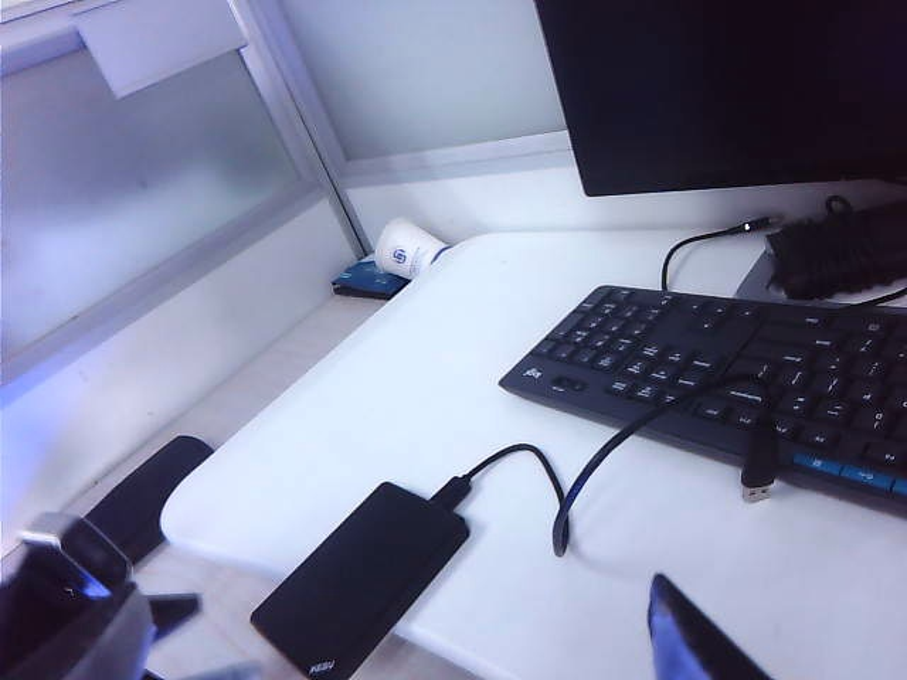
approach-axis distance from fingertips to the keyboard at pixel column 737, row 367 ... 271 mm.
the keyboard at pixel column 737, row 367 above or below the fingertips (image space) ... Above.
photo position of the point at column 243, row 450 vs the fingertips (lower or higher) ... Higher.
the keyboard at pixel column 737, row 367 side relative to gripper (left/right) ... Right.
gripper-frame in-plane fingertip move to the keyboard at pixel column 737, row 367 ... Right: 173 mm; down: 142 mm.
